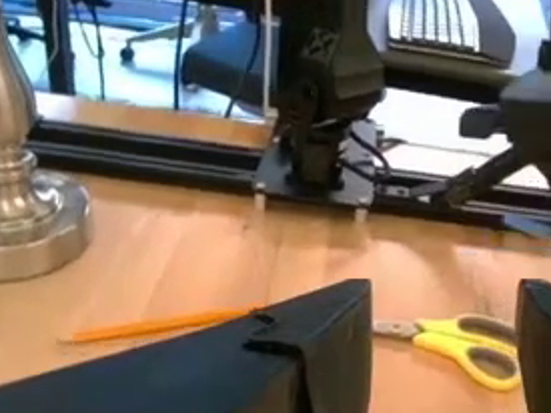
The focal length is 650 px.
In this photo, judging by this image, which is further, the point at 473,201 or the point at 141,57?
the point at 141,57

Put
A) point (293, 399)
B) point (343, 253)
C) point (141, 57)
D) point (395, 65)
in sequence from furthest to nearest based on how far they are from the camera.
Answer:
point (141, 57) > point (395, 65) > point (343, 253) > point (293, 399)

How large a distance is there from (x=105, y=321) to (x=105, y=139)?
27.5cm

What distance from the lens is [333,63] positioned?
0.62 m

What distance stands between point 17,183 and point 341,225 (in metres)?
0.30

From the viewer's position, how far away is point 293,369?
0.07 meters

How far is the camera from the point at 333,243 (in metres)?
0.65

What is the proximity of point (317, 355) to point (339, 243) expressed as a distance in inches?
22.59

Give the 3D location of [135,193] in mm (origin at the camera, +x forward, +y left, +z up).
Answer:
(697, 142, 14)

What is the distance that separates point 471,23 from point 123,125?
1.918 ft

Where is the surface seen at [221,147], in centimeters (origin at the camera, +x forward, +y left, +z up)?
(76.0, 5.9, 6.8)

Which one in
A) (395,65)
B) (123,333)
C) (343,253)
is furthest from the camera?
(395,65)

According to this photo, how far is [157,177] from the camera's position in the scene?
71.6cm

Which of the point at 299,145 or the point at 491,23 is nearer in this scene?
the point at 299,145

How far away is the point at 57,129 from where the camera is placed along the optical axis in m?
0.76

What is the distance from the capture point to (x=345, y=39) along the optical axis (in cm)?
61.8

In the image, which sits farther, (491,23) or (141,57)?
(141,57)

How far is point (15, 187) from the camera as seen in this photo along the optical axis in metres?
0.58

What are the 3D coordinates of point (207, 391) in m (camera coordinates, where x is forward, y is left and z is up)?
(0.058, 0.006, -0.016)

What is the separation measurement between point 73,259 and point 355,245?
0.26m

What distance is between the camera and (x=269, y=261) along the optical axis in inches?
24.30

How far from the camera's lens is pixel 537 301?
0.302 ft

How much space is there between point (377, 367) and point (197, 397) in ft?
1.56
